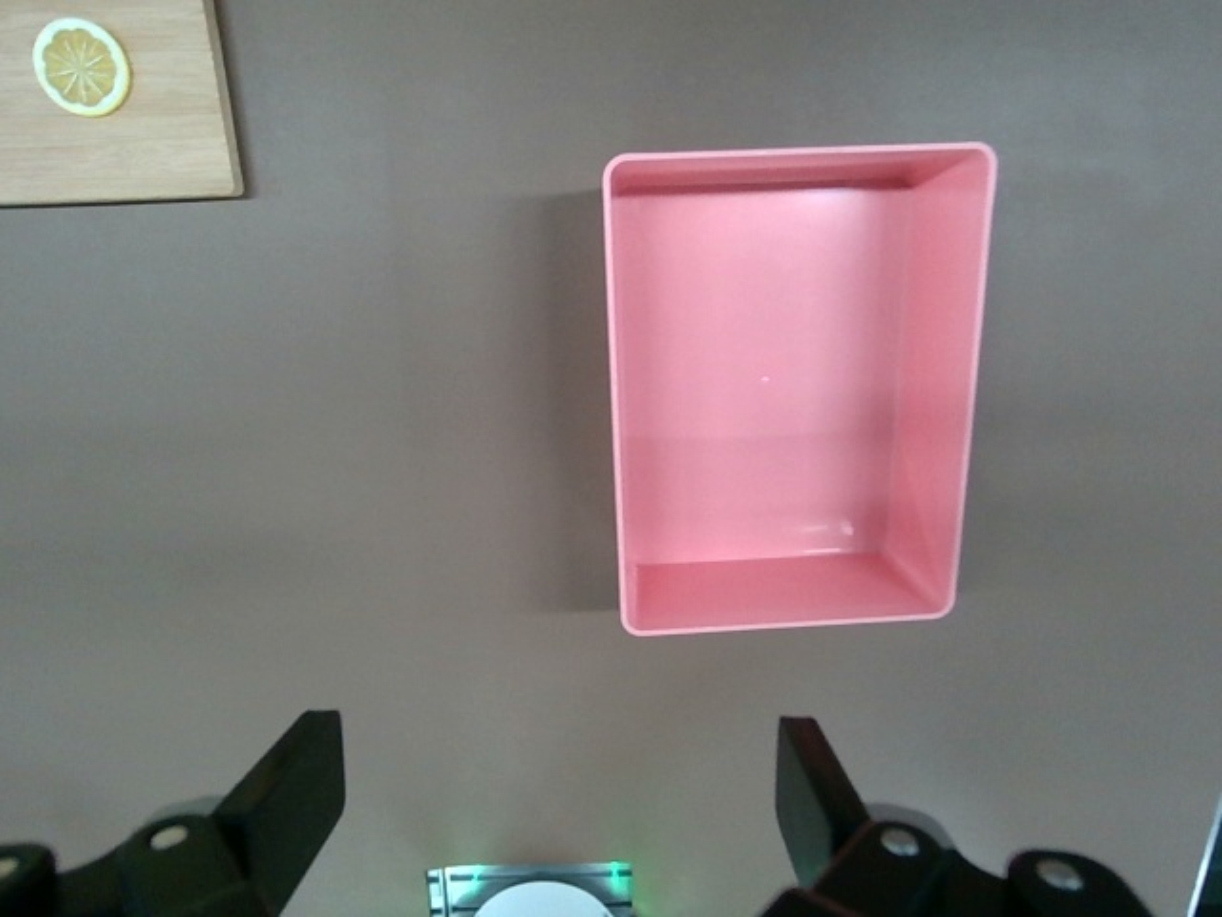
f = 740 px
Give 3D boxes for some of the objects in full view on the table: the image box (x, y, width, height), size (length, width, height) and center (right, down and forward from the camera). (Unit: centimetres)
- pink plastic bin: [603, 143, 394, 491], [32.3, 24.1, 8.9], [12.3, -4.8, 53.8] cm

